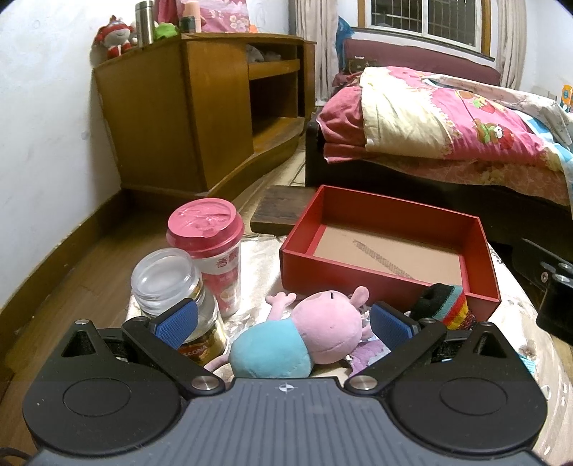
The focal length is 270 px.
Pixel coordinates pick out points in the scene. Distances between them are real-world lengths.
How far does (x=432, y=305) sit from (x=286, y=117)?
5.081 feet

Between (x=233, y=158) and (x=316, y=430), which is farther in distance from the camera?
(x=233, y=158)

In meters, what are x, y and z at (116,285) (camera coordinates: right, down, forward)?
(-0.528, 0.134, 0.706)

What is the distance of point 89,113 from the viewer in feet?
2.276

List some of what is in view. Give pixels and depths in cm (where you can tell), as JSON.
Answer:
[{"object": "pig plush", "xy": [301, 337], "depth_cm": 23.0}, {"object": "red box", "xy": [388, 286], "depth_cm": 29.3}, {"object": "glass jar", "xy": [172, 286]}]

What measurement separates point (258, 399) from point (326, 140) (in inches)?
22.02

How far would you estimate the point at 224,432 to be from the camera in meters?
0.043

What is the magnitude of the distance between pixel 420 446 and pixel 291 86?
164.4 centimetres

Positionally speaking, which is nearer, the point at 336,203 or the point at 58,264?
the point at 336,203

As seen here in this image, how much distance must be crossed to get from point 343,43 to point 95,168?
2.557 metres

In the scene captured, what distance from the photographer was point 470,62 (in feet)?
5.742

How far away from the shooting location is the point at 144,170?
0.861 meters

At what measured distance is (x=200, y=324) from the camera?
219 mm

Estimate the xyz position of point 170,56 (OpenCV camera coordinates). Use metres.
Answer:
(-0.315, -0.506, 0.549)

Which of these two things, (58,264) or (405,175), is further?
(58,264)

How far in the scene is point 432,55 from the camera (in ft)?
6.161

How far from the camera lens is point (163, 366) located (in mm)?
63

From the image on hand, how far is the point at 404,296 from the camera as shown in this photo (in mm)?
295
